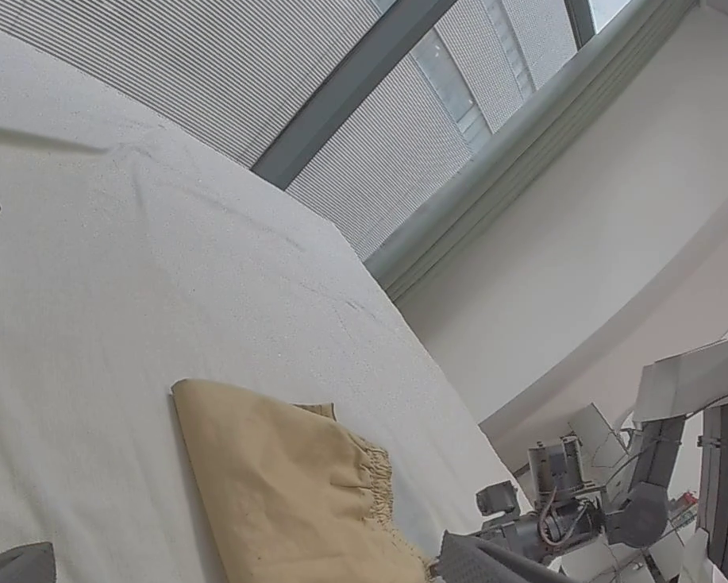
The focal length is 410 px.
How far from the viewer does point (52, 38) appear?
2.711ft

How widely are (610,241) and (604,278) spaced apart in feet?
0.604

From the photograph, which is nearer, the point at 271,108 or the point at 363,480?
the point at 363,480

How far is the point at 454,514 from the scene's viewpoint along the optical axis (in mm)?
603

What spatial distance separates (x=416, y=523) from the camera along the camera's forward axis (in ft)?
1.618

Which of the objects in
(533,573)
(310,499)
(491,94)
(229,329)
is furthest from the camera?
(491,94)

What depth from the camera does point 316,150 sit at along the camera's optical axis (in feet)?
4.901

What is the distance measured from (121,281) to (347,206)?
1475mm

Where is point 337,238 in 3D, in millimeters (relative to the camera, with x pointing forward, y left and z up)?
(1589, 99, 202)

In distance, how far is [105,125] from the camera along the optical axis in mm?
648

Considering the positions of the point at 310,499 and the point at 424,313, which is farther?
the point at 424,313

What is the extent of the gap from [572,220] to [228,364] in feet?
6.820

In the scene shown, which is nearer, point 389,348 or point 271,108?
point 389,348

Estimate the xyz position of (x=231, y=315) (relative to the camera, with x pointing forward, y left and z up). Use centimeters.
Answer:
(50.7, 16.7, -2.9)

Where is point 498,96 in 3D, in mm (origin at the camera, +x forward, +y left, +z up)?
(1838, -639, 872)

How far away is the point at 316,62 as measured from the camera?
139.3 centimetres

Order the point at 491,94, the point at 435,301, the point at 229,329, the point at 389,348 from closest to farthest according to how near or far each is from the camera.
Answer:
the point at 229,329 < the point at 389,348 < the point at 491,94 < the point at 435,301

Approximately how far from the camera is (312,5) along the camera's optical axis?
124.3 cm

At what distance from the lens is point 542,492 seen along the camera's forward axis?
40.7 centimetres

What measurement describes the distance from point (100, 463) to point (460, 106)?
1.877 m

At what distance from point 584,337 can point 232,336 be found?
189.2cm

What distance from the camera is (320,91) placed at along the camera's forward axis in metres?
1.465

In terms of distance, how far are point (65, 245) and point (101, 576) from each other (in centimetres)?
31.4
